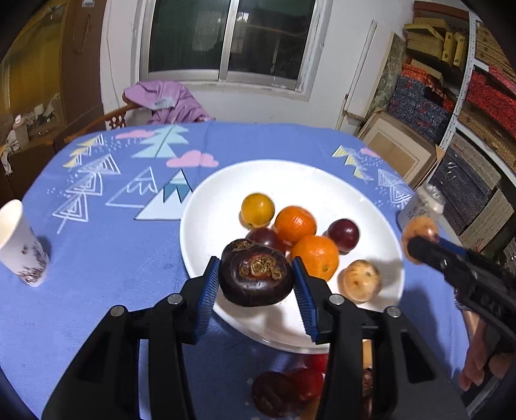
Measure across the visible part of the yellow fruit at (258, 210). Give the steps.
Real size ≈ 3.6 cm
Opposite edges: (241, 210), (274, 210)
Size in the image = 274 − 241 = 33 px
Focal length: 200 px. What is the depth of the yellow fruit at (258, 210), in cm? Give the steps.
Distance from the camera = focal length × real size ÷ size in the image = 200 × 3.6 ÷ 33 = 21.8 cm
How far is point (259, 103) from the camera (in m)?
1.138
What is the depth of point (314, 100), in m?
1.167
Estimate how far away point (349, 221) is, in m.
0.205
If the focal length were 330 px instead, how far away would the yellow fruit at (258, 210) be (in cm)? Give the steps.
Distance from the camera = focal length × real size ÷ size in the image = 330 × 3.6 ÷ 33 = 36.0 cm
